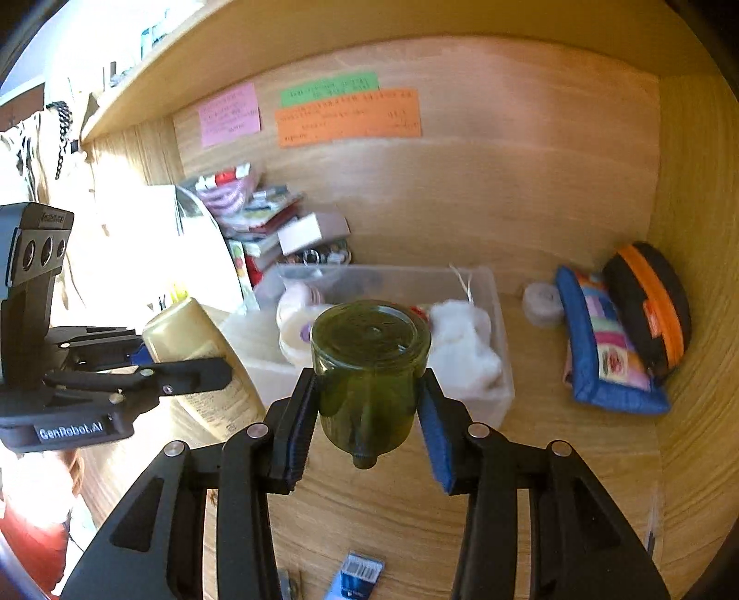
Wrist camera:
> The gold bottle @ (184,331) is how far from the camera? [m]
0.134
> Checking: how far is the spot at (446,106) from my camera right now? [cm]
26.0
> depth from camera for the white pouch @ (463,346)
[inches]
8.2
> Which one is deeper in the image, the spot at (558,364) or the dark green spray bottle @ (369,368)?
spot at (558,364)
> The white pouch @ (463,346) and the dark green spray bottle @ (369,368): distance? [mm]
142
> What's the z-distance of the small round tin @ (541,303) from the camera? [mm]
308
